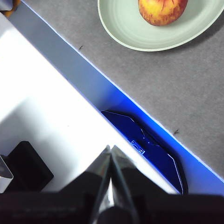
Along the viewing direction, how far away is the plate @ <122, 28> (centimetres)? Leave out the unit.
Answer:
35.3
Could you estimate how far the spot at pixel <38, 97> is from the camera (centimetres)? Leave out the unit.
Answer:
38.3
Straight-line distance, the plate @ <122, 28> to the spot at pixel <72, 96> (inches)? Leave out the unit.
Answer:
5.6
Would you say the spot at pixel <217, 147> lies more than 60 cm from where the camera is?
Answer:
no
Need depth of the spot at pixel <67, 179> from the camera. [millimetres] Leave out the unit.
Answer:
340
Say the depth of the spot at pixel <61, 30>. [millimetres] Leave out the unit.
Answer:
393
